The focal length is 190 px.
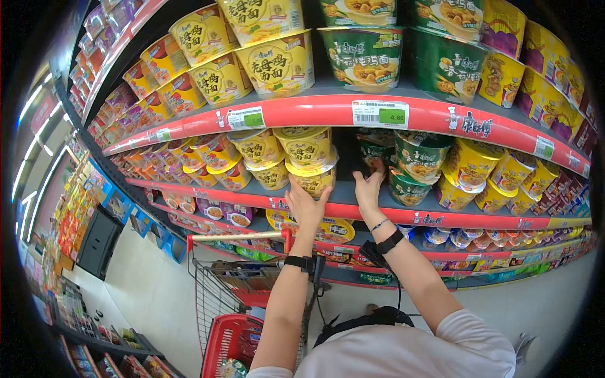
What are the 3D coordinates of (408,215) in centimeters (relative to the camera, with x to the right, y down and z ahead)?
(25.4, 6.8, 44.7)

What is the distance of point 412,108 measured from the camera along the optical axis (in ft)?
0.768

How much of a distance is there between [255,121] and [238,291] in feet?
2.580

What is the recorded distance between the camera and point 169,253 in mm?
1416

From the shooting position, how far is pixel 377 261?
393mm

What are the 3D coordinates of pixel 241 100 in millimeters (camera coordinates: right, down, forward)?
(-133, -174, 336)

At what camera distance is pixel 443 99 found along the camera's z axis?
21.1 cm

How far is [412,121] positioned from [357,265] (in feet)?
2.703

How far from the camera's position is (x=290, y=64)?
24.4 centimetres

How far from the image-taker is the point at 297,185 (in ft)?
1.631

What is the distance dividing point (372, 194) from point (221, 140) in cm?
39.9

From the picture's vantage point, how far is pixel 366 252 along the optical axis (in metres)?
0.409

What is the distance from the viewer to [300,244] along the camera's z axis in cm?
42.1

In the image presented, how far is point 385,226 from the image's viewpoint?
0.375 m

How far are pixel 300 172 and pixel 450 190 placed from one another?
14.31 inches

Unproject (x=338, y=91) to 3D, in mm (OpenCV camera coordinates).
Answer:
(45, -150, 269)
